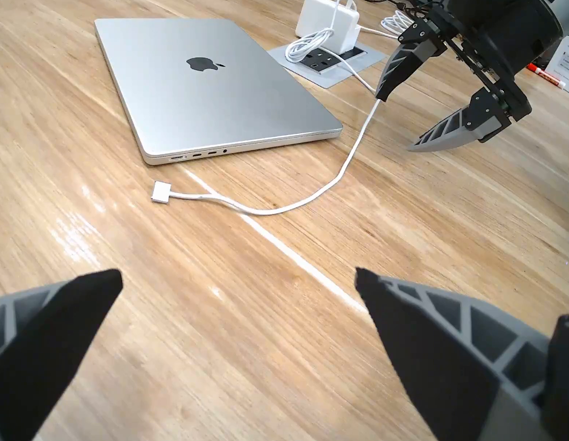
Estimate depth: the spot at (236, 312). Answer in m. approximately 0.232 meters
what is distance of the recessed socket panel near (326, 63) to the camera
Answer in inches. approximately 21.2 inches
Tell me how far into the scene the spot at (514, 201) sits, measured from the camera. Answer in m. approximately 0.419 meters
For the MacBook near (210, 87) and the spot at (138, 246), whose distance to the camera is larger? the MacBook near (210, 87)
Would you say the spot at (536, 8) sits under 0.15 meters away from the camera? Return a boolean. false
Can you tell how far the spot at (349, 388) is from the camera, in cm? approximately 22.1 centimeters
